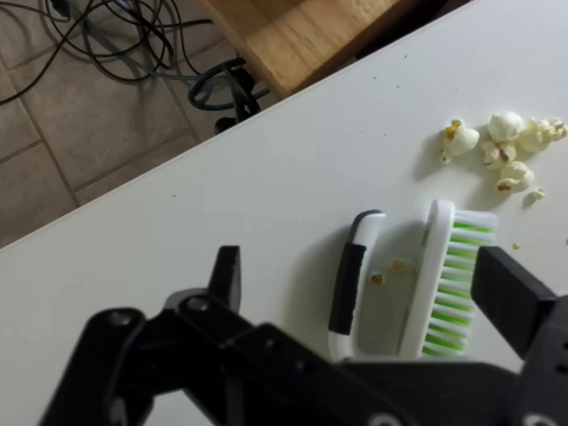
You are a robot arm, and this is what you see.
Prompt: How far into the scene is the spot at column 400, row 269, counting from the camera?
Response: 245 mm, roughly.

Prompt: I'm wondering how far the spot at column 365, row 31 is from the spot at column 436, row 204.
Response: Around 107 mm, point to point.

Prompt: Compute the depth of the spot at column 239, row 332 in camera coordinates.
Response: The spot at column 239, row 332 sits about 96 mm away.

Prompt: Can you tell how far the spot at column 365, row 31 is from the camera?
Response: The depth is 248 mm.

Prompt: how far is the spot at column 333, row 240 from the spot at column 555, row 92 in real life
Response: About 149 mm, straight-line.

